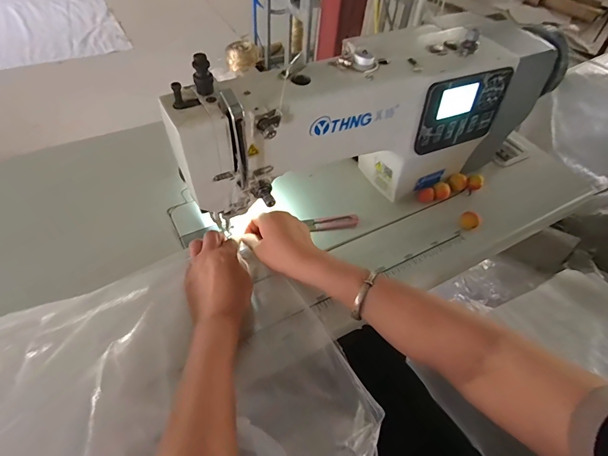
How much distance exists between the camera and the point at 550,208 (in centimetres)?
65.5

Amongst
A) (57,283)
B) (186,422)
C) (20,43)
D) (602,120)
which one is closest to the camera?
(186,422)

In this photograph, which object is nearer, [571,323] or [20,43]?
[571,323]

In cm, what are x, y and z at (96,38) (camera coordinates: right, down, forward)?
(-123.2, -113.1, 218.3)

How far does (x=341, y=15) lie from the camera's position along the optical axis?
1035 millimetres

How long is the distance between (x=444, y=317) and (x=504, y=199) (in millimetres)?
402

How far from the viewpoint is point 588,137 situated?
135.9cm

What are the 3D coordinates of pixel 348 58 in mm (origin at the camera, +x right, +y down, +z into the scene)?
(51, -197, 427)

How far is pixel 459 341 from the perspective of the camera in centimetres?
36.4

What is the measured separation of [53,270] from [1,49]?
2.28 m

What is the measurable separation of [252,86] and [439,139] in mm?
273

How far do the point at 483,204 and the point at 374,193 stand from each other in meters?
0.22

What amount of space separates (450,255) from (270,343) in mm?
297

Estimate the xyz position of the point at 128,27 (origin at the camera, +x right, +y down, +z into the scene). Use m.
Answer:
(-1.105, -1.263, 2.307)

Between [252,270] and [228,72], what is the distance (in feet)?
5.39

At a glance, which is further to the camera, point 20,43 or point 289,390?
point 20,43

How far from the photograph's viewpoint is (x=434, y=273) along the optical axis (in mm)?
527

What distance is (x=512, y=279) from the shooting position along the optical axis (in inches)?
41.11

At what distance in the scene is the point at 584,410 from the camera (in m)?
0.27

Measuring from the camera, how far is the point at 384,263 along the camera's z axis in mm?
668

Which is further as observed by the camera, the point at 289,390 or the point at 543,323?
the point at 543,323

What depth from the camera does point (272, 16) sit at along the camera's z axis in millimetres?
1852

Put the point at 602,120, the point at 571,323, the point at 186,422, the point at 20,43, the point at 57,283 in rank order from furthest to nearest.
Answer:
the point at 20,43 → the point at 602,120 → the point at 571,323 → the point at 57,283 → the point at 186,422
